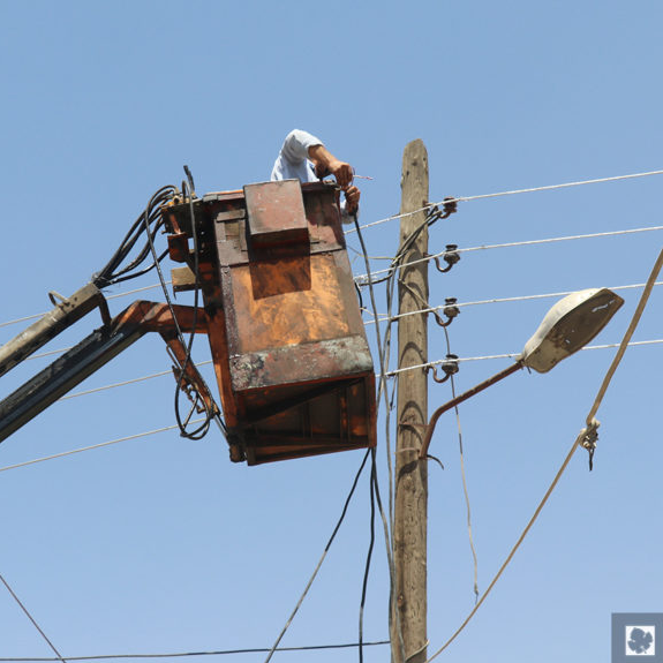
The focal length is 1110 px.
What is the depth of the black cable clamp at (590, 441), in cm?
621.9
